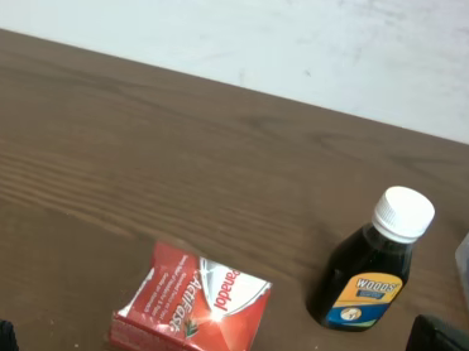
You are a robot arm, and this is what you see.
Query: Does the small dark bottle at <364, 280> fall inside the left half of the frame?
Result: no
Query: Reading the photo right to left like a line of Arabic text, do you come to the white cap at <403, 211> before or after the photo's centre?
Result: before
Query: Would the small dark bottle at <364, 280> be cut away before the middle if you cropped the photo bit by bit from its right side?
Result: yes
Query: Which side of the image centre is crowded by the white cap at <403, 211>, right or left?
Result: right
